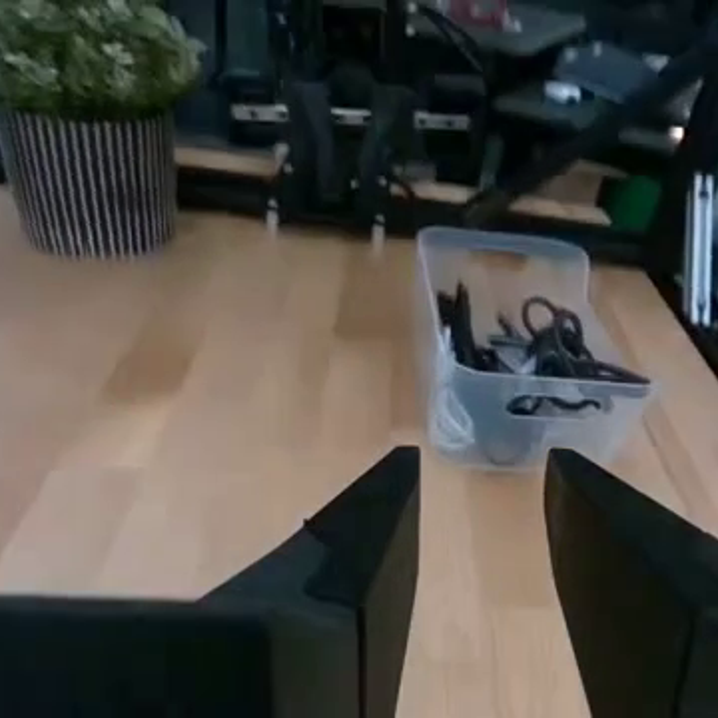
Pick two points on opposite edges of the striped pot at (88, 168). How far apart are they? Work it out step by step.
Real size ≈ 11.2 cm
Edges: (83, 122), (83, 256)
Size in pixels = 256 − 122 = 134 px
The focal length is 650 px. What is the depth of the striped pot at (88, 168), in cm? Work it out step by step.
Distance from the camera = focal length × real size / size in pixels = 650 × 11.2 / 134 = 54.3 cm
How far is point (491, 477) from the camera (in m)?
0.416
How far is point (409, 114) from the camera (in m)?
0.465
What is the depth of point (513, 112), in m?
1.014
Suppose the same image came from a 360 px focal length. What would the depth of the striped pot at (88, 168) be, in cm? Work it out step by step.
Distance from the camera = focal length × real size / size in pixels = 360 × 11.2 / 134 = 30.1 cm
